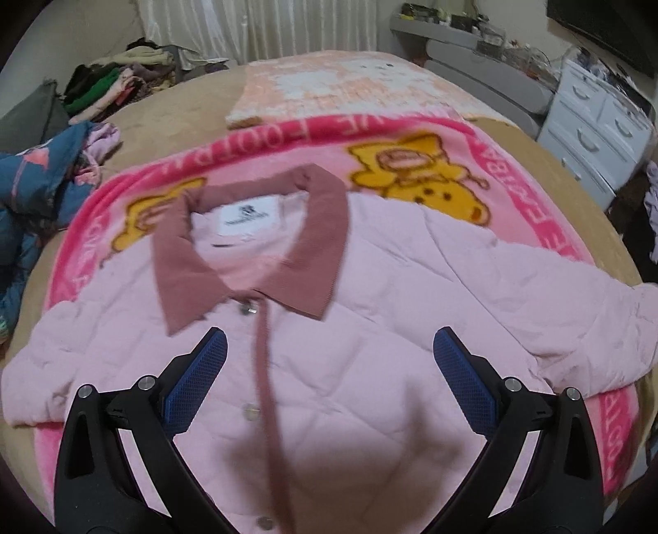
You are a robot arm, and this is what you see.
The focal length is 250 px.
(1) Determine whether the point at column 443, row 352 is located at a distance greater than 1.9 inches from the camera.
Solution: yes
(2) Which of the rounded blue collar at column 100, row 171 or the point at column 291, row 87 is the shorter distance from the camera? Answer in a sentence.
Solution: I can't tell, because I don't see any rounded blue collar.
(3) Checking: how far is the bed at column 173, row 118 from my camera right now? Answer in a sentence.
Solution: The camera sees the bed at column 173, row 118 at a depth of 24.5 inches.
(4) From the camera, how far is the pink quilted jacket at column 369, row 287? Answer in a sentence.
Solution: The pink quilted jacket at column 369, row 287 is at a depth of 8.7 inches.
